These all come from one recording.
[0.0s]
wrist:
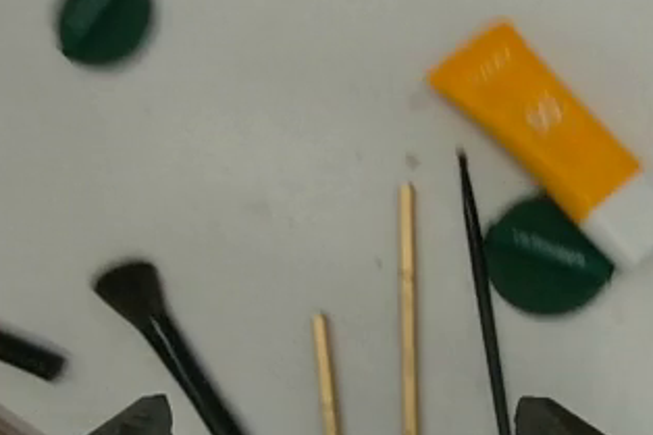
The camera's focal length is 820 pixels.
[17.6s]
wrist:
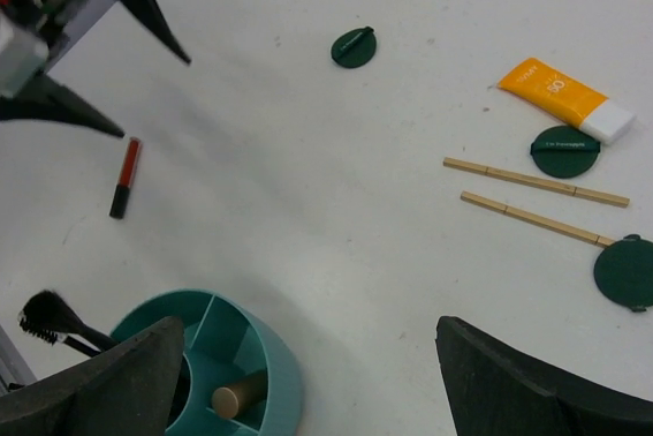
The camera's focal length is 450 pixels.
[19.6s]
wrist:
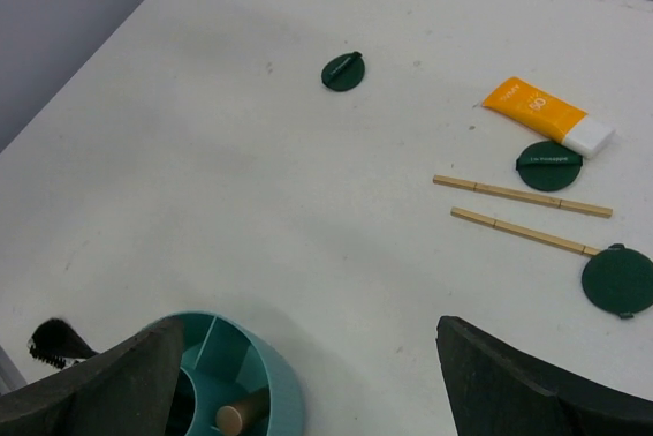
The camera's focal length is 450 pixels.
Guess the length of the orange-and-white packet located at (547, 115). Approx. 0.115 m
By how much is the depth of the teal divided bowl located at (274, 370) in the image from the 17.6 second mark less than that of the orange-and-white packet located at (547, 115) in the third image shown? 0.100 m
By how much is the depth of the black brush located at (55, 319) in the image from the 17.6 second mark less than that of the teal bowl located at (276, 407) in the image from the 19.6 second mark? 0.049 m
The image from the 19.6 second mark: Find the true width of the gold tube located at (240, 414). Approx. 0.019 m
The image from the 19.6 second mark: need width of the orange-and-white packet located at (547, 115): Approx. 0.036 m
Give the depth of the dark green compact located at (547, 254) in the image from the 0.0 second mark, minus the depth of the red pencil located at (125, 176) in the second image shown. -0.189 m
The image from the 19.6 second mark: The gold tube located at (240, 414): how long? Approx. 0.041 m
